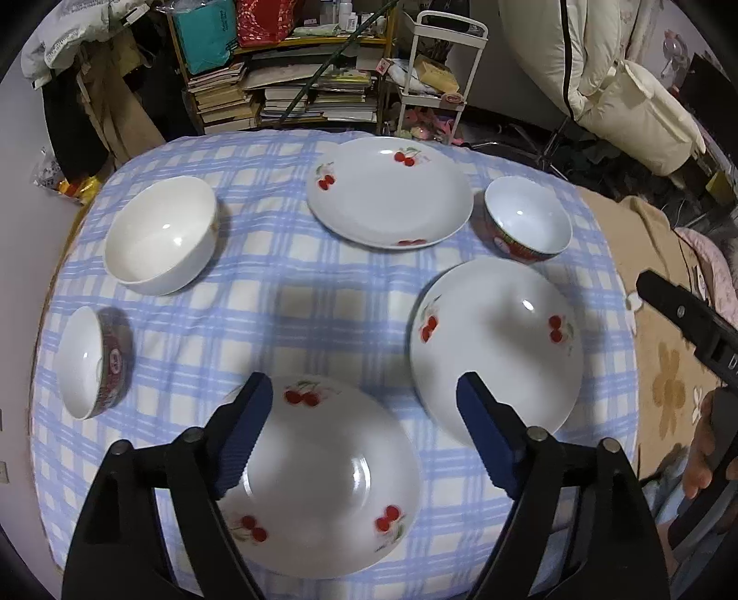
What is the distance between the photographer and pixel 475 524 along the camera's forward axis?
0.621ft

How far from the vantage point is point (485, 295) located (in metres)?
0.276

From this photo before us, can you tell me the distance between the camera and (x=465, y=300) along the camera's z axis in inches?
10.78

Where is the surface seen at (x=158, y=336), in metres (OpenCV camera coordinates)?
(-0.209, 0.036, 0.231)

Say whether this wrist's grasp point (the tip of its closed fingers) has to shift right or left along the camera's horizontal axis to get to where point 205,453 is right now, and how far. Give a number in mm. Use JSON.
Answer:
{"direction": "left", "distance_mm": 46}

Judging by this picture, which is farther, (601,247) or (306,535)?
(601,247)

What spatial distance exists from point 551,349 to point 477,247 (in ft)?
0.463

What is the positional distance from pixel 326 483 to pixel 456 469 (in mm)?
115

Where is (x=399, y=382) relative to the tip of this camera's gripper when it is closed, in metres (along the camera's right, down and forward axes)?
(0.030, 0.037, 0.109)

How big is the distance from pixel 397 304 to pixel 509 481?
0.683ft

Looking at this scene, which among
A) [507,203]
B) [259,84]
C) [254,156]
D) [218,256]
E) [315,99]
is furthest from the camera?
[315,99]

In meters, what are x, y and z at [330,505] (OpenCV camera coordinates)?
(-0.029, 0.172, 0.193)

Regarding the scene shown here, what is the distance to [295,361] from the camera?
0.240 metres

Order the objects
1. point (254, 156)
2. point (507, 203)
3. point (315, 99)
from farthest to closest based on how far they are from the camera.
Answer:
point (315, 99)
point (254, 156)
point (507, 203)

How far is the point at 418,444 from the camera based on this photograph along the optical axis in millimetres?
223

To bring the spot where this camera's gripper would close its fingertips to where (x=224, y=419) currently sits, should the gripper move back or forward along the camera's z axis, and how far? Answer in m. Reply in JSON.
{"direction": "back", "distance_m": 0.053}

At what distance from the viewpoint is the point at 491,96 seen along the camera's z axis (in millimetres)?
972

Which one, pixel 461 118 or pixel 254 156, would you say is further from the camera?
pixel 461 118

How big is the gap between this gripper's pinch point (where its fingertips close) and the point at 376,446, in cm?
11.8

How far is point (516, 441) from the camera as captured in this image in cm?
6.7

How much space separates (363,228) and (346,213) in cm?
2.8

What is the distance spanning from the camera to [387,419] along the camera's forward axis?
20.8 cm

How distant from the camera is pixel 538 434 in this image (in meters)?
0.068

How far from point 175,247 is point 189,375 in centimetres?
14.9

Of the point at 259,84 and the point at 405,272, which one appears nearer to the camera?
the point at 405,272

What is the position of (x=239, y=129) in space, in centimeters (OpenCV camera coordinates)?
(-45.7, -62.4, 82.6)

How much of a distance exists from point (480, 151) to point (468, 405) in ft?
3.964
